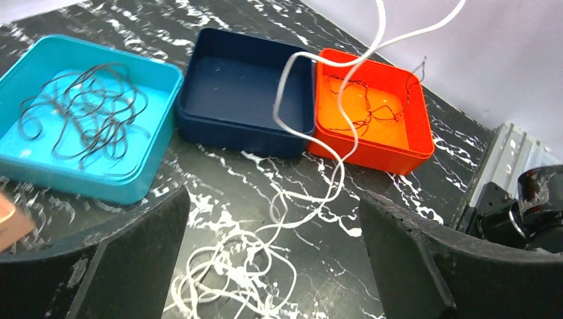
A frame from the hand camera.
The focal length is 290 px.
1. Going by the picture, should the light blue tray at pixel (114, 181) be shifted left or right to make it less off-centre?
Right.
2. After spinning the image half a turn, is the shallow orange plastic tray at pixel (396, 147) on the left-hand side?
Yes.
